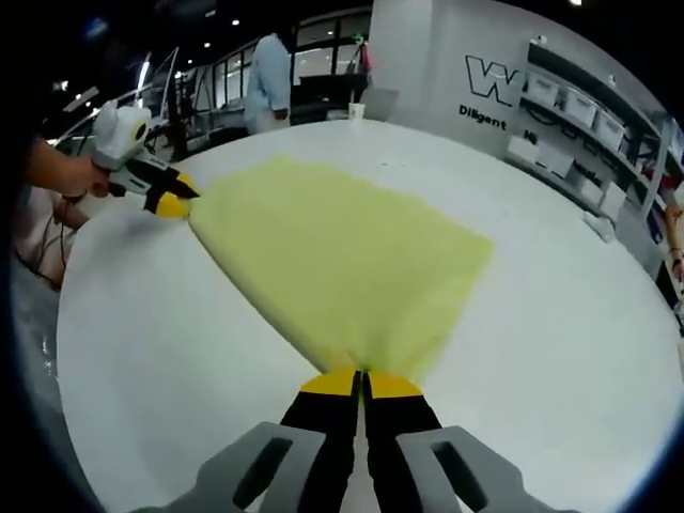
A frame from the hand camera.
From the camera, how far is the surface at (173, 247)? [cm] 18.4 cm from the camera.
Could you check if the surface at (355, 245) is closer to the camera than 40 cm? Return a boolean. true
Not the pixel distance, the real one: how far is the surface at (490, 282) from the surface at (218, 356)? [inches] About 9.0 in, straight-line.
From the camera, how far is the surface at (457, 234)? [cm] 23.2 cm.
